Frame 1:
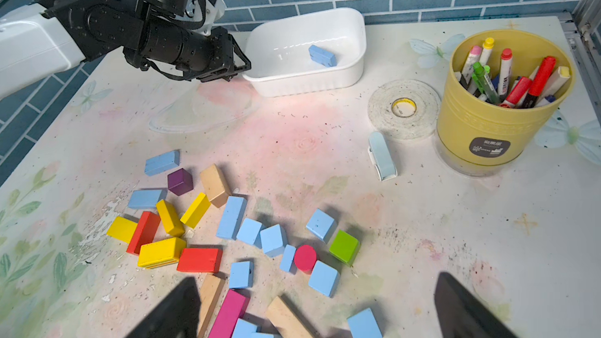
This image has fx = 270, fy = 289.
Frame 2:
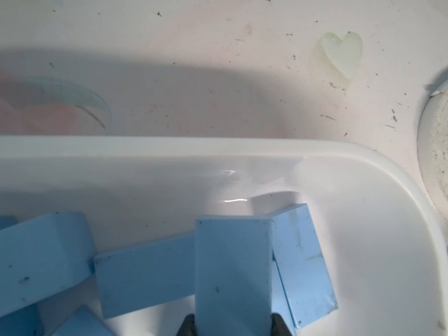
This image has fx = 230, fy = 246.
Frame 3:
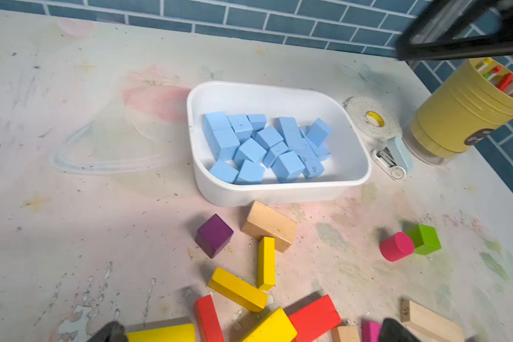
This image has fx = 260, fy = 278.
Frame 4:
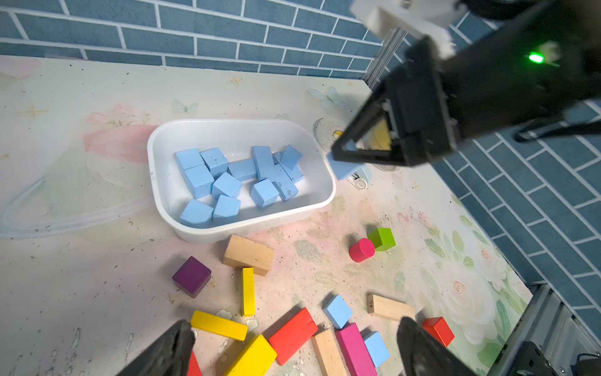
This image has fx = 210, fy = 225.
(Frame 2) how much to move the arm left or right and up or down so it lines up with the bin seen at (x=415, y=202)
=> Right: 73 mm / up: 41 mm.
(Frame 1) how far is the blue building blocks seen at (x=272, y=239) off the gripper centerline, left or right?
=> Left: 55 mm.
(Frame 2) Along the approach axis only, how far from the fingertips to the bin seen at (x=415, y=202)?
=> 17 mm.
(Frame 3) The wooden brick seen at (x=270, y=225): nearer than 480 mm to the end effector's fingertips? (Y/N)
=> Y.
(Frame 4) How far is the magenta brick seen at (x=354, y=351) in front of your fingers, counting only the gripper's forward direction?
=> 95 mm.
